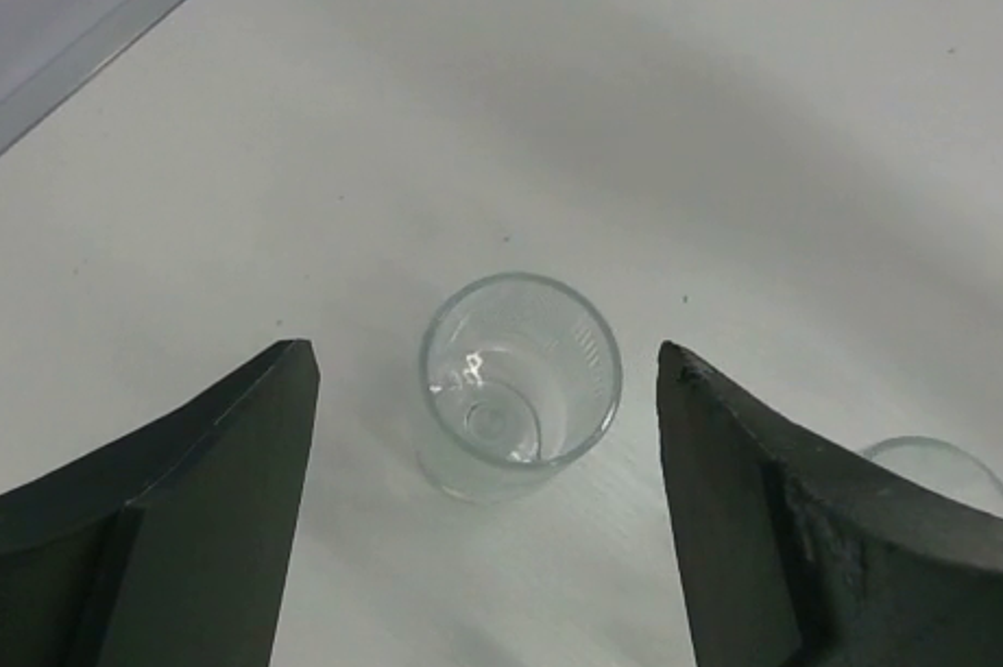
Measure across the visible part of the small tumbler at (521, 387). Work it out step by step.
Actual span ≈ 6.5 cm
Edge pixels: (424, 387), (620, 387)
Span in pixels = 620 - 424 = 196 px
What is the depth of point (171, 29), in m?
0.450
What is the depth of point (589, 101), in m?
0.462
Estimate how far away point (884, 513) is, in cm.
7.7
